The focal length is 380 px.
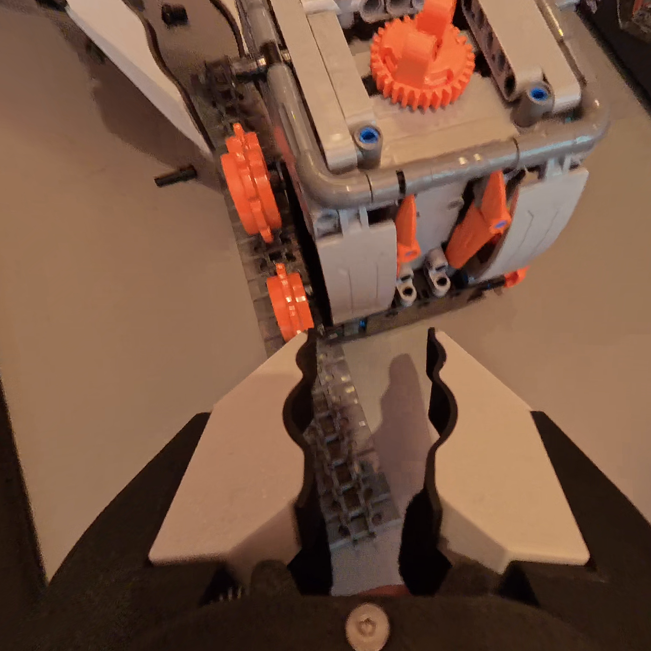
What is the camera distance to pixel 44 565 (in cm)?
17.6

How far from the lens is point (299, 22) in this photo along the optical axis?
115mm

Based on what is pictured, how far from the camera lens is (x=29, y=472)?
0.193 metres

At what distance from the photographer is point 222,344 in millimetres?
209

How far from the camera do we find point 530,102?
0.334ft

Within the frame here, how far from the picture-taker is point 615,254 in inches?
8.09

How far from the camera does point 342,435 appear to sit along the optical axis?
0.590ft

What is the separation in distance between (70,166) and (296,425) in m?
0.251

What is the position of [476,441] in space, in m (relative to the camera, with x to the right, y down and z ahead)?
(0.034, 0.026, 0.077)

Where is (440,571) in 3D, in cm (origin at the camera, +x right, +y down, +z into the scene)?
(5.3, 11.3, 15.3)

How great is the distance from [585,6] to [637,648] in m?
0.381

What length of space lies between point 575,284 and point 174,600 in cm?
23.0

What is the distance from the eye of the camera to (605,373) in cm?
18.0

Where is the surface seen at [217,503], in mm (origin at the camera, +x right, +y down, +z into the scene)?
(-20, 34, 69)

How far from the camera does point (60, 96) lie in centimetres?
28.7

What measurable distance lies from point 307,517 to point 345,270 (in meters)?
0.076
